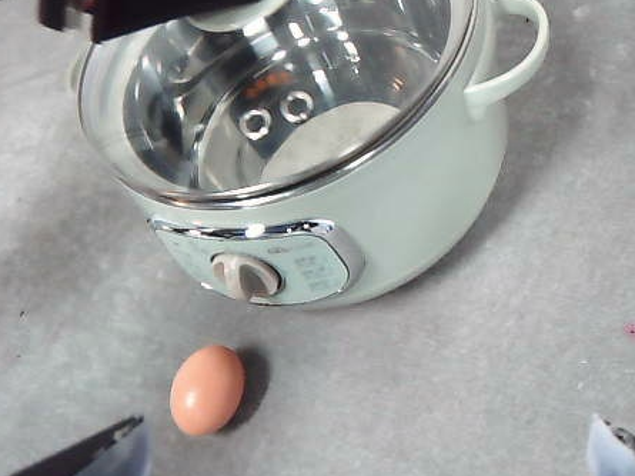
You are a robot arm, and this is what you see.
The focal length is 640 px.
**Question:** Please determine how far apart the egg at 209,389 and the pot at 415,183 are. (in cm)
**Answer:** Measured in 3D, the distance from the egg at 209,389 to the pot at 415,183 is 17.8 cm.

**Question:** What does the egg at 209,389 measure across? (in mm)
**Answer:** To grasp the egg at 209,389, the gripper must open about 43 mm.

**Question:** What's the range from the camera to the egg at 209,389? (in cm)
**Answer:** The z-distance from the camera to the egg at 209,389 is 39.4 cm.

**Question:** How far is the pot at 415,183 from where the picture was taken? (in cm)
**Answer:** From where the picture was taken, the pot at 415,183 is about 33.9 cm away.

